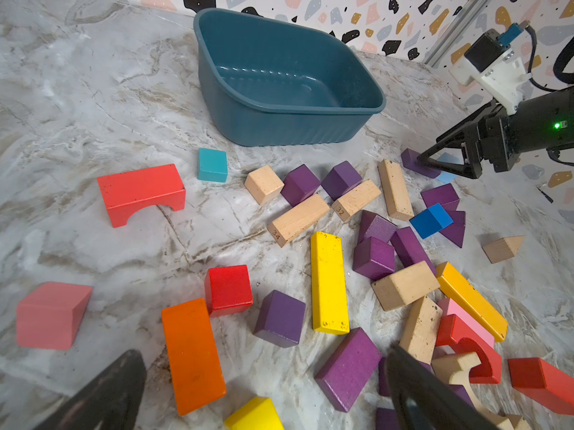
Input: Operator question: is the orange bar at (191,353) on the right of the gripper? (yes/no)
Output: No
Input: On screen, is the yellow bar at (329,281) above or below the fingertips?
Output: Above
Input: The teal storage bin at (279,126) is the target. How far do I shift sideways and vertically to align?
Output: 14 mm to the right / 54 mm up
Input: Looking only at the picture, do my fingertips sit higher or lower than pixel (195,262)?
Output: Lower
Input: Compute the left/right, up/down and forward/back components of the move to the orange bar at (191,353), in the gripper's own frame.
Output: 47 mm to the left / 50 mm down / 38 mm forward
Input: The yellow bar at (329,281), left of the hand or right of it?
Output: Right
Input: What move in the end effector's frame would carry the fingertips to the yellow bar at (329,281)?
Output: 58 mm to the right / 59 mm down / 112 mm forward
